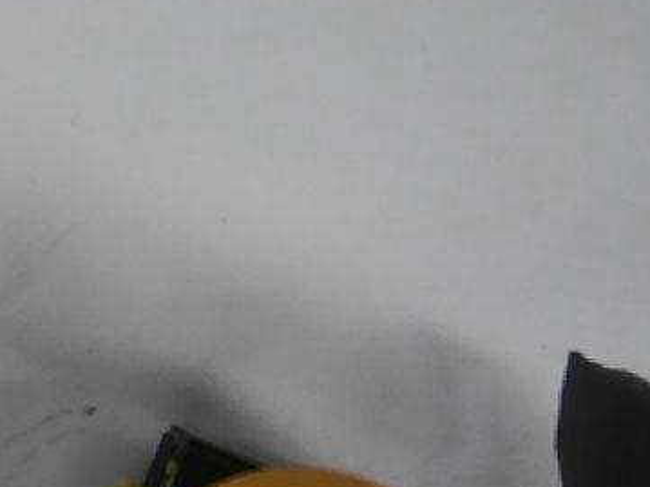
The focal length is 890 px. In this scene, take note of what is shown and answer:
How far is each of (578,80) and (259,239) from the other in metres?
0.072

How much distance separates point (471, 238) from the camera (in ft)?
0.559

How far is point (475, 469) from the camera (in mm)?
163

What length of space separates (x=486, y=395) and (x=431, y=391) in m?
0.010

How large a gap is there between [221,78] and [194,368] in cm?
5.4

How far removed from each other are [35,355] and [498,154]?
0.308 ft

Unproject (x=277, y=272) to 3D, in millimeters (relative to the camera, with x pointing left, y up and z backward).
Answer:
(9, -5, -162)

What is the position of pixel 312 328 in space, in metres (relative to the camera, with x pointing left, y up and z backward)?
(0.002, -0.015, -0.162)

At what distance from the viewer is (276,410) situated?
15.8 centimetres

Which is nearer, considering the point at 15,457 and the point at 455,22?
the point at 15,457

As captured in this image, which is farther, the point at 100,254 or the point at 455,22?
the point at 455,22

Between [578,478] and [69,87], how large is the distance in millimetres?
108

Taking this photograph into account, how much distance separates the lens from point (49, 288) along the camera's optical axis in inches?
6.05

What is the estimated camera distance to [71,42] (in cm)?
16.2

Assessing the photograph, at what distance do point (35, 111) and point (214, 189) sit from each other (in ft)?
0.116

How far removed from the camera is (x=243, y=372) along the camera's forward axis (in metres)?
0.158

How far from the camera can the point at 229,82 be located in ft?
0.545

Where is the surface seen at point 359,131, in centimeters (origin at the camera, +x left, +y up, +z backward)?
(-0.7, 2.1, -17.0)

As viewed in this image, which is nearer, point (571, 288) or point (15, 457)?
point (15, 457)

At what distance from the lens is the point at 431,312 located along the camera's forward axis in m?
0.167

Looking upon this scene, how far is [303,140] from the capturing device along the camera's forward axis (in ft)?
0.548
